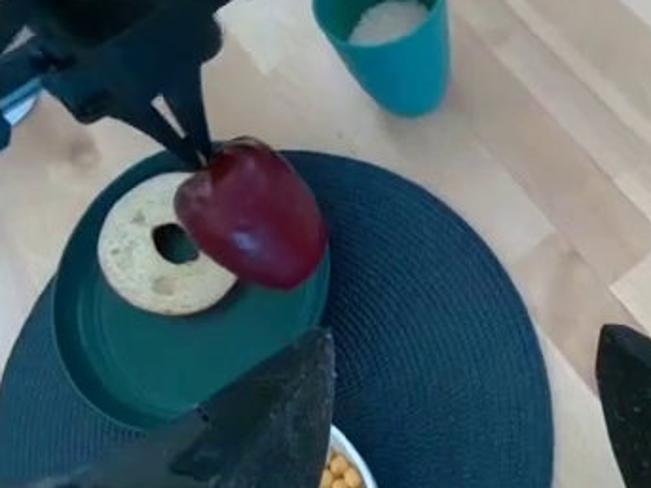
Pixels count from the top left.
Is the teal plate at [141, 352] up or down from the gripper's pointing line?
down
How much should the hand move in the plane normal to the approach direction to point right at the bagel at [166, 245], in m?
left 0.178m / down 0.090m
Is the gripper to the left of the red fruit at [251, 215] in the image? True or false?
false
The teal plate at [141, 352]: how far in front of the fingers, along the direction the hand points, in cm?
about 27.3cm
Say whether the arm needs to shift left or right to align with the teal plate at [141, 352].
left
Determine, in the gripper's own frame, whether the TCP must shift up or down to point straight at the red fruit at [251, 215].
down
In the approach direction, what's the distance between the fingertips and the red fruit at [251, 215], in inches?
about 8.5in
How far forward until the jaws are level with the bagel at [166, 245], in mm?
about 310mm
